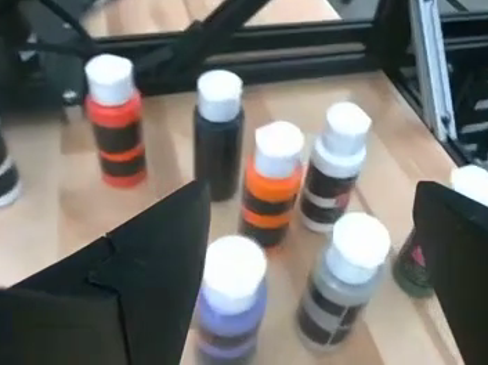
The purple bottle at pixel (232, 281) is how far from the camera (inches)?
Around 7.3 inches.
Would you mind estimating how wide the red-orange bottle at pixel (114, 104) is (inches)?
It's about 1.2 inches across.
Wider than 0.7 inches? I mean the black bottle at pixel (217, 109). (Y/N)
Y.
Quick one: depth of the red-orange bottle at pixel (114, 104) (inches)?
That's 11.0 inches.
